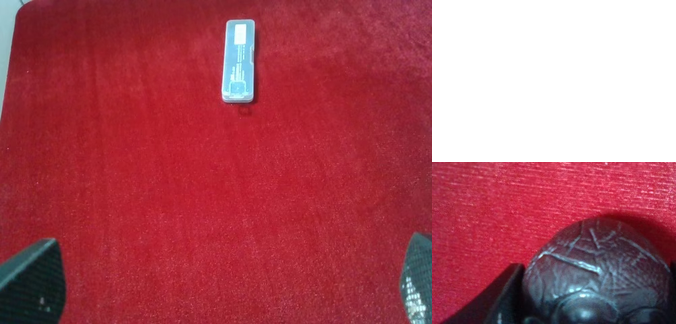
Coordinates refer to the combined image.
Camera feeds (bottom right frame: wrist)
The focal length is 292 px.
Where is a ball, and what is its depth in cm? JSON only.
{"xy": [597, 276], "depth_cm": 8.2}
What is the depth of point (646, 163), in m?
0.118
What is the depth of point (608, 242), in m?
0.090
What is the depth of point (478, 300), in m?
0.079
